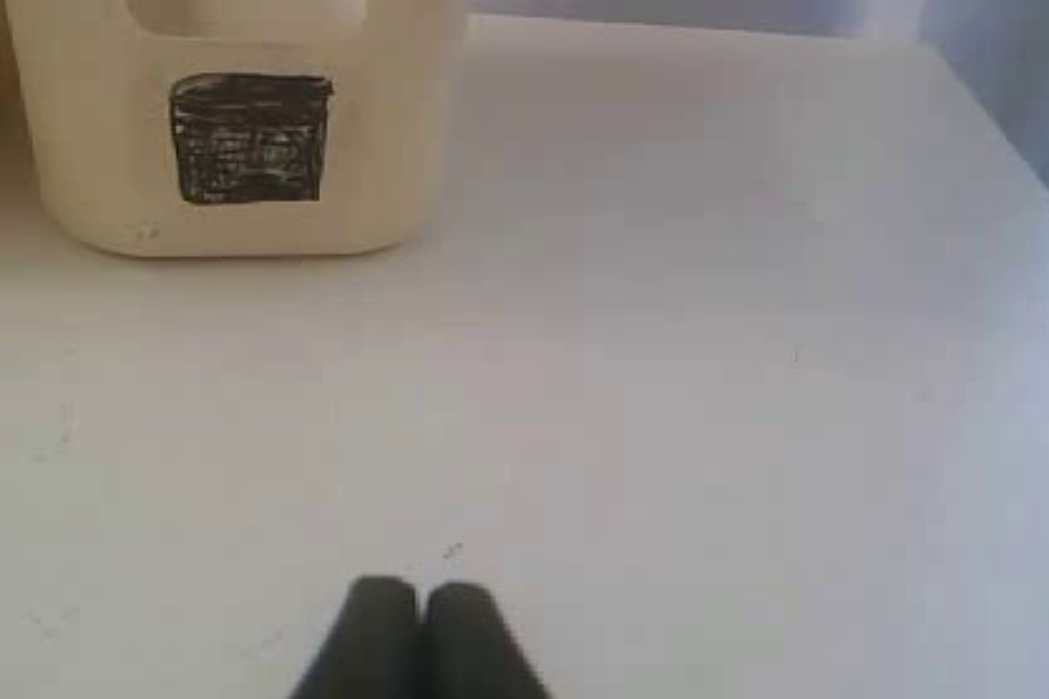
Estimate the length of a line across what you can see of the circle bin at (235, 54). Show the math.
Real size ≈ 15.9 cm
Opposite edges: (11, 17), (464, 17)
Apparent size = 464 − 11 = 453 px
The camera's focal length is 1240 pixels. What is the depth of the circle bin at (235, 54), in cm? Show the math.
Depth = focal length × real size ÷ apparent size = 1240 × 15.9 ÷ 453 = 43.5 cm
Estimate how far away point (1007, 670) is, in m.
0.341
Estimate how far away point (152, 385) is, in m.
0.417
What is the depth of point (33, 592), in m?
0.343
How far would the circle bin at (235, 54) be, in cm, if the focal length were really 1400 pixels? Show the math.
Depth = focal length × real size ÷ apparent size = 1400 × 15.9 ÷ 453 = 49.1 cm
